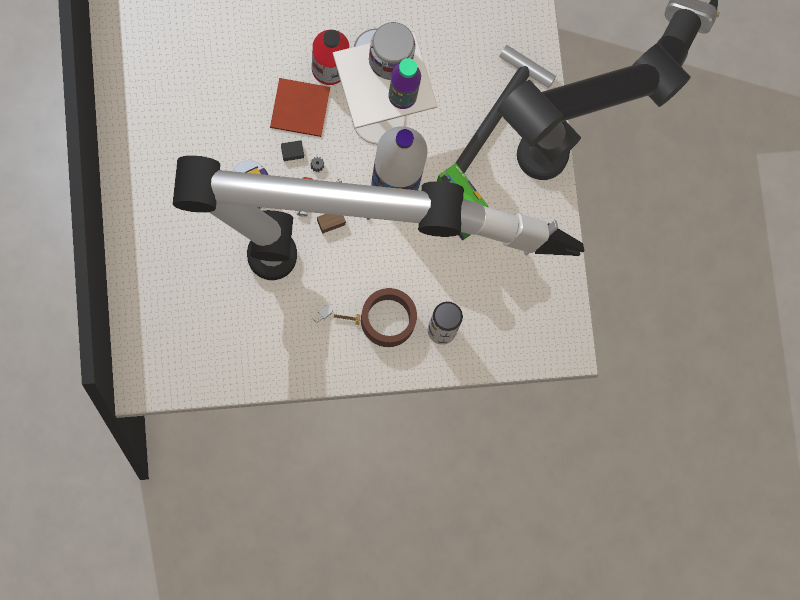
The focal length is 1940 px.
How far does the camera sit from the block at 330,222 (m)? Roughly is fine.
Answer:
3.5 m
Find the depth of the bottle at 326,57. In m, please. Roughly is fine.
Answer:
3.5 m
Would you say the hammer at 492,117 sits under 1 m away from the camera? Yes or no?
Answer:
no
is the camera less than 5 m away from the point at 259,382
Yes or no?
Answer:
yes
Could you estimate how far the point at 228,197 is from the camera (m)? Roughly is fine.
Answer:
3.1 m
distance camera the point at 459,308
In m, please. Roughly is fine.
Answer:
3.4 m
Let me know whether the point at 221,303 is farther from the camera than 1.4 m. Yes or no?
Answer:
yes
